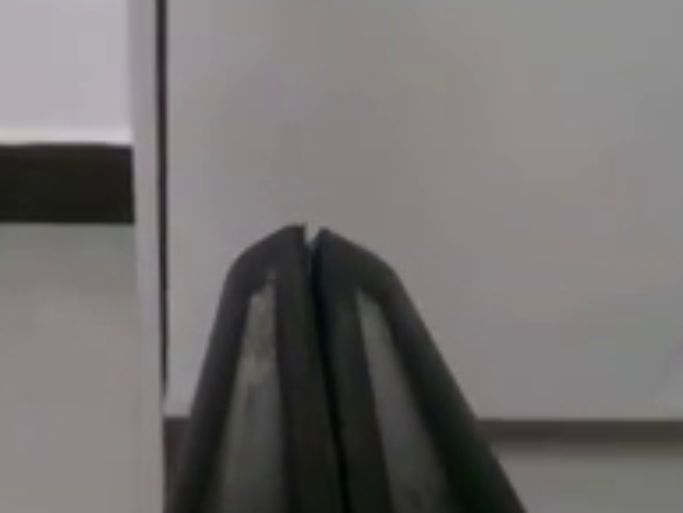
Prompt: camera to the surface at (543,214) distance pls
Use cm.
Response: 52.3

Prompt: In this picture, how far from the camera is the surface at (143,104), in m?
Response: 0.450

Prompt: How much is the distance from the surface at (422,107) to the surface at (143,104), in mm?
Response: 112

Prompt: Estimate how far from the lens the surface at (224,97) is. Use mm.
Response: 452

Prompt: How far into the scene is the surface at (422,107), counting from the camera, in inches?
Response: 18.5

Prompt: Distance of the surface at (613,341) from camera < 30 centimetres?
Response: Nope

